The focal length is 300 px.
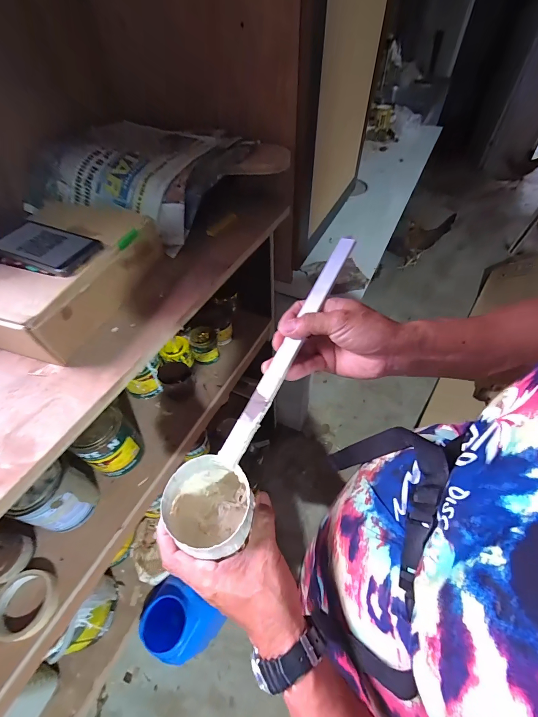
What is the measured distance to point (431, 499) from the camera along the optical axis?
0.809ft

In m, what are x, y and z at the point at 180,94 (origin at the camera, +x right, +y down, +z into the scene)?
(-0.225, -0.667, 0.804)

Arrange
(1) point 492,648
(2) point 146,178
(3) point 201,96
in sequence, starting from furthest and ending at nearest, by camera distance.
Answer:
(3) point 201,96
(2) point 146,178
(1) point 492,648

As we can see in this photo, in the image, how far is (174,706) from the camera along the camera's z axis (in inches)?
35.02

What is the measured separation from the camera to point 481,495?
0.203 m

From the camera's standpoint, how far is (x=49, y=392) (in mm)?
374

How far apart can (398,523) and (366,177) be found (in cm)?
138.1

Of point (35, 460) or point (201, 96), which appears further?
point (201, 96)

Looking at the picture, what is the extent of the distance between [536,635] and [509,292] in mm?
2346

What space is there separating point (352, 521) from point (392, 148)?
1777 millimetres

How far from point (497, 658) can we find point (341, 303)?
0.287 m

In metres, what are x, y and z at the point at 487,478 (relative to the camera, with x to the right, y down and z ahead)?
(0.148, 0.082, 0.203)

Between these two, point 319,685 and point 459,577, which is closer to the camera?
point 459,577

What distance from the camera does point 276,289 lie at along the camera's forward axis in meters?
0.912

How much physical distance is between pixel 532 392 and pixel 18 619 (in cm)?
75.6

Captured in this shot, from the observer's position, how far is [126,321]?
1.462 feet

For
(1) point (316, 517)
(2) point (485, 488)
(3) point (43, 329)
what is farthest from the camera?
(1) point (316, 517)

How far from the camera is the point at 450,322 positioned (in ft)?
1.086

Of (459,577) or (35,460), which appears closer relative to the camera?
(459,577)

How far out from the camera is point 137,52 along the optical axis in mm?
735

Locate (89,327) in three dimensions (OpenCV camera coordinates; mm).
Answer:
(-243, -40, 408)

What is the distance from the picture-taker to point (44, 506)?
474mm

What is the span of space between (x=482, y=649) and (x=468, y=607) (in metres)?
0.018
